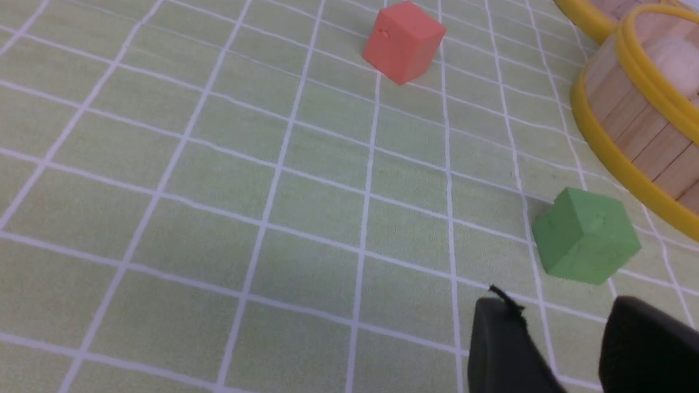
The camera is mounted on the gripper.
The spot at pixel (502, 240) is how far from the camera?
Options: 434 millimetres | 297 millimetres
297 millimetres

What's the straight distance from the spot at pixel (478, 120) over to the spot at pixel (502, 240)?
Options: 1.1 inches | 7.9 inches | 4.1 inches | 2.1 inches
4.1 inches

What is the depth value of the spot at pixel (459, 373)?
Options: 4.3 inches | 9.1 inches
9.1 inches

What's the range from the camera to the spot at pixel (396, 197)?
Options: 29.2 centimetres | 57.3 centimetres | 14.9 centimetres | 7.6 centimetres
29.2 centimetres

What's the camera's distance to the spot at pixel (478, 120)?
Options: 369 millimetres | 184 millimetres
369 millimetres

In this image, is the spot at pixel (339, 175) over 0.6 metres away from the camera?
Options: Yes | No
No

